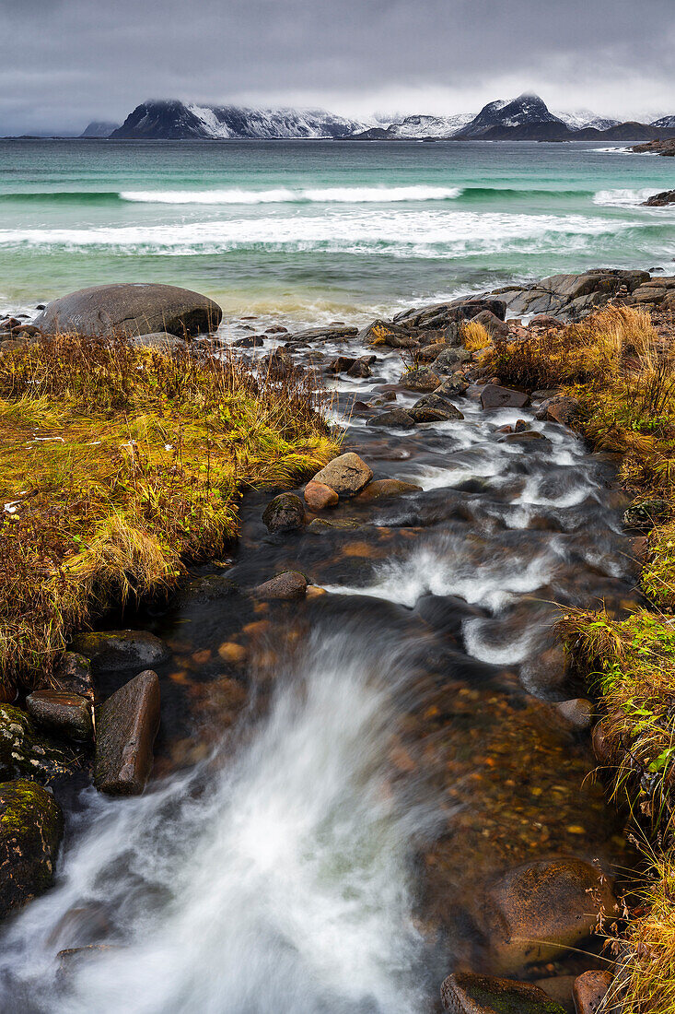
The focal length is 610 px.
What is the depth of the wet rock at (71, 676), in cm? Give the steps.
Edges: (73, 652), (73, 694)
Physical size ≈ 30.5 cm
Size in pixels = 694 − 652 = 42 px
Distance from the camera = focal length × physical size ÷ size in pixels = 610 × 30.5 ÷ 42 = 443.0 cm
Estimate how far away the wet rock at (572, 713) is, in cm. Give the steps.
Edges: (555, 707), (595, 707)
Physical size ≈ 27.8 cm
Size in pixels = 595 − 555 = 40 px
Distance from the camera = focal length × physical size ÷ size in pixels = 610 × 27.8 ÷ 40 = 423.9 cm
